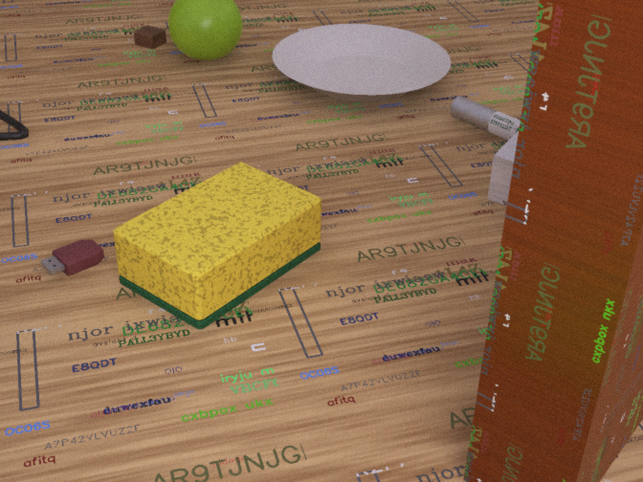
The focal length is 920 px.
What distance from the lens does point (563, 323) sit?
36.2 cm

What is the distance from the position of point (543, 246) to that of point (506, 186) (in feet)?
0.97

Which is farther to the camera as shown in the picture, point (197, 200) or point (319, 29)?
point (319, 29)

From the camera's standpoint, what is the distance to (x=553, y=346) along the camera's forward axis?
0.37 metres

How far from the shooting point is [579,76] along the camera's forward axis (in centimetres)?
31.1

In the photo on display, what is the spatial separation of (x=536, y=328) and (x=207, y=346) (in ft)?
0.70

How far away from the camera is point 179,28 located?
2.676 ft

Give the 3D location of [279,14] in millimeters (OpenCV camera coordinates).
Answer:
(-43, -233, 951)

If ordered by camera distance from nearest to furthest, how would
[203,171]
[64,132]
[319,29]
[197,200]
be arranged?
1. [197,200]
2. [203,171]
3. [64,132]
4. [319,29]

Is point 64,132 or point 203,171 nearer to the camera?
point 203,171

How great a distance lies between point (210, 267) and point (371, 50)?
410 mm

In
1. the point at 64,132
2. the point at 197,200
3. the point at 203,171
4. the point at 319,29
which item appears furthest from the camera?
the point at 319,29

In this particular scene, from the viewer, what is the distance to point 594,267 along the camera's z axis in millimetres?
341

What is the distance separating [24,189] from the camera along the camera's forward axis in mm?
655

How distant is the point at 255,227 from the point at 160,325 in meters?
0.08

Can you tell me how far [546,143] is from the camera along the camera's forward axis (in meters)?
0.33

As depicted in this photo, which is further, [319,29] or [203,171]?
[319,29]

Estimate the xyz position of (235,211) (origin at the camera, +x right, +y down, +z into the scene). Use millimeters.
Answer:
(-52, -18, 562)

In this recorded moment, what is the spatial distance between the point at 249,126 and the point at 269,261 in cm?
21.4

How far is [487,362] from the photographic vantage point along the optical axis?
0.40m

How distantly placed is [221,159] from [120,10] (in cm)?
33.4

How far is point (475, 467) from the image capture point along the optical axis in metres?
0.43

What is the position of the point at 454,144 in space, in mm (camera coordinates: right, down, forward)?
(105, -76, 725)
